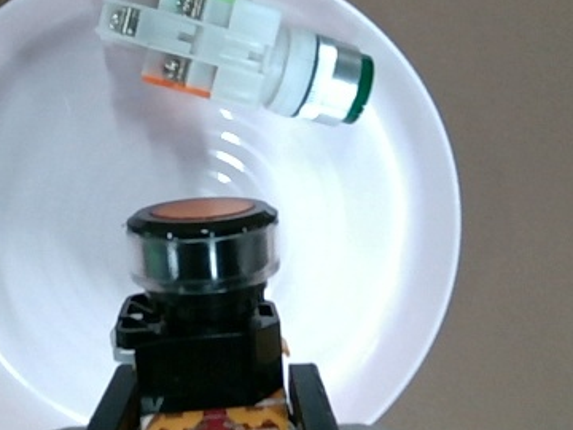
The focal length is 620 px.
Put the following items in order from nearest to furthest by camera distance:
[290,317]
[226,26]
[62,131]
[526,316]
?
1. [226,26]
2. [62,131]
3. [290,317]
4. [526,316]

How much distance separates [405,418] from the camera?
25.1cm

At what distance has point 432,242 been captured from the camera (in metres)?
0.22

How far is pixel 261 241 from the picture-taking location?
144mm

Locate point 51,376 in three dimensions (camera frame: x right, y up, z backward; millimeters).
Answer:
(-81, -56, -213)

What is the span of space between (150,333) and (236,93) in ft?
0.24

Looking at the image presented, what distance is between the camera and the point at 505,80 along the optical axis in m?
0.23

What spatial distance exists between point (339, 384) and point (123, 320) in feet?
0.36

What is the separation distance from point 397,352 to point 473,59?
0.11m

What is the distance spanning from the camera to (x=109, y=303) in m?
0.21

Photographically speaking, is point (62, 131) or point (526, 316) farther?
point (526, 316)

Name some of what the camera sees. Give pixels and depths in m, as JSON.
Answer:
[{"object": "orange switch", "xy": [204, 312], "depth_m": 0.139}]

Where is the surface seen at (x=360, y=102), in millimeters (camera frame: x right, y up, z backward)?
(22, 34, -187)

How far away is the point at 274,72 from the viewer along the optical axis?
178mm

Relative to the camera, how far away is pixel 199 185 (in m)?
0.21

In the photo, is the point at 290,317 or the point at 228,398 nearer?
the point at 228,398

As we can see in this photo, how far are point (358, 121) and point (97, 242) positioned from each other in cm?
9.8

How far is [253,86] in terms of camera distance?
17.4cm
